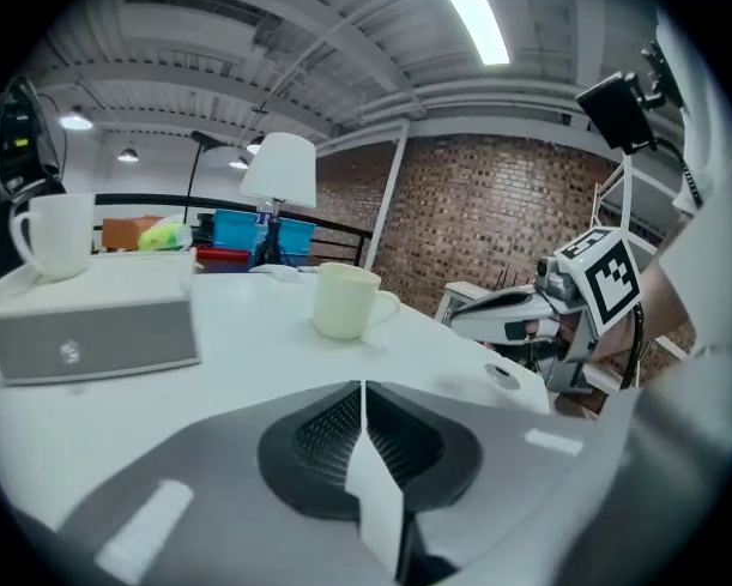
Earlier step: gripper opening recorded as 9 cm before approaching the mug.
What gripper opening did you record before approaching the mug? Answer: The gripper opening was recorded as 9 cm.
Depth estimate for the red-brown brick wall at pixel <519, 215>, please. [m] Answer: 1.34 metres
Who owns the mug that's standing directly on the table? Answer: I can't tell who owns it from the picture.
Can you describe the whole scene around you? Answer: I'm looking across a white table with a pale mug on it and a white mug on top of a white and grey box-like object at the left. Past the table are a lamp with a white shade, blue bins and a brick wall, under a ceiling with exposed beams and pipes. On the right, a person's arm is next to another gripper-like device with black and white square markers.
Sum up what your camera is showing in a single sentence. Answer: My gripper is over a white table holding two mugs, in a large room with a brick wall, a table lamp and a second device with printed markers on the right.
